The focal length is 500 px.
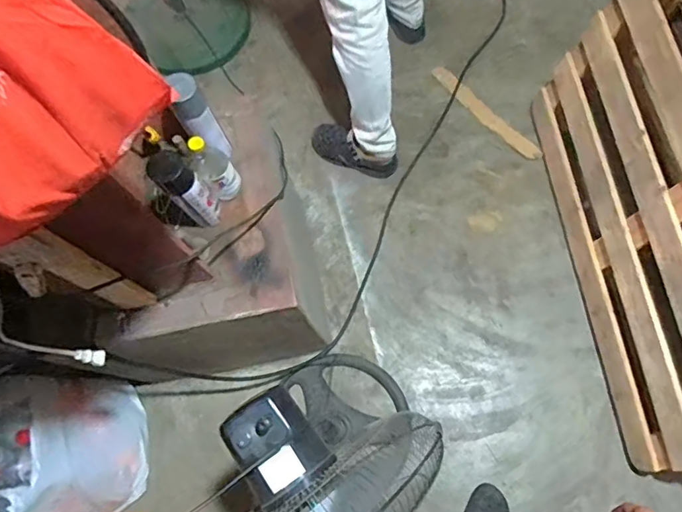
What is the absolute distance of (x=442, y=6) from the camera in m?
1.761

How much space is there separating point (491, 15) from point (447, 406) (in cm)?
136.0

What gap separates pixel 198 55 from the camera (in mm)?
1687

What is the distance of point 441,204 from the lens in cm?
154.4

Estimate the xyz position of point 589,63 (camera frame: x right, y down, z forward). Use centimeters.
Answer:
(68.6, -53.0, 131.7)

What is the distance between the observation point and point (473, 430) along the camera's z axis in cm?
132.2

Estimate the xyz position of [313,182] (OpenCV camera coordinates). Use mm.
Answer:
(-77, -231, 1616)

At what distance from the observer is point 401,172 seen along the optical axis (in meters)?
1.611

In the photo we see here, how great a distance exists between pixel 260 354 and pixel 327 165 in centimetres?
65.1

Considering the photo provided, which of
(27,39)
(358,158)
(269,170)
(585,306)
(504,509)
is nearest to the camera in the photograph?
(27,39)

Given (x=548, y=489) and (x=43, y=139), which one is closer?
(x=43, y=139)

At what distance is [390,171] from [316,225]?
30.5 centimetres

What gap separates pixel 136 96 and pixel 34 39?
84mm

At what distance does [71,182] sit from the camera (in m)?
0.450

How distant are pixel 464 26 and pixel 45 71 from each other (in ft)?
5.407

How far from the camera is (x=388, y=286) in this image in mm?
1486

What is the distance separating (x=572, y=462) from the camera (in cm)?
126.3

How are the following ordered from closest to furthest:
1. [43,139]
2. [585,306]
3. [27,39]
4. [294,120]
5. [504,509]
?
[27,39]
[43,139]
[504,509]
[585,306]
[294,120]

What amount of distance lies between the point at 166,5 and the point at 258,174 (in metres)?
0.985

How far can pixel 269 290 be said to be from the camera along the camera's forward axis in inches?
39.64

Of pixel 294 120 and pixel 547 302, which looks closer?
pixel 547 302

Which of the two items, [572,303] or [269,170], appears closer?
[269,170]

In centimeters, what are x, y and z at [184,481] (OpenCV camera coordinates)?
(-43.0, 63.6, 143.2)
